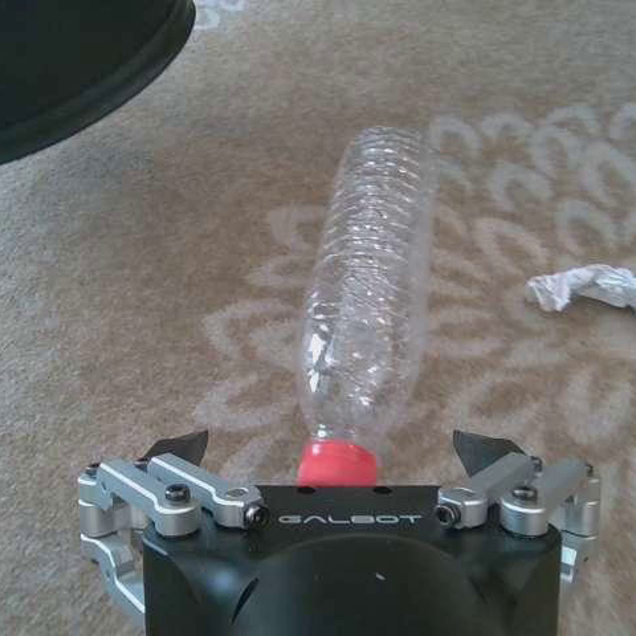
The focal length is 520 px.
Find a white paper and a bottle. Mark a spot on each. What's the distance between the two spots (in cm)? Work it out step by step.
White paper: pixel (614, 285), depth: about 27.3 cm
Bottle: pixel (363, 327), depth: about 24.1 cm
Offset across the image: about 13.8 cm
Depth offset = 27.3 - 24.1 = 3.2 cm
Distance = sqrt(offset across the image^2 + depth offset^2) = sqrt(13.8^2 + 3.2^2) = 14.2 cm
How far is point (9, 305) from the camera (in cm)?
35.3
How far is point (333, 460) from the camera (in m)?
0.205
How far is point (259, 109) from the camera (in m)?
0.458
